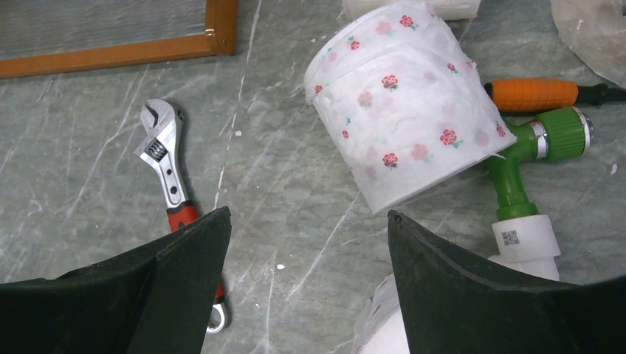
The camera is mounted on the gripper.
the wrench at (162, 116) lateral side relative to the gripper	Left
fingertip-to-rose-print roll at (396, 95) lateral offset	5.3 cm to the right
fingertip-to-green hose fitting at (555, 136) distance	20.1 cm
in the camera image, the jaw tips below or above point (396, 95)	Below
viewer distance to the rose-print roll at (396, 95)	19.4 cm
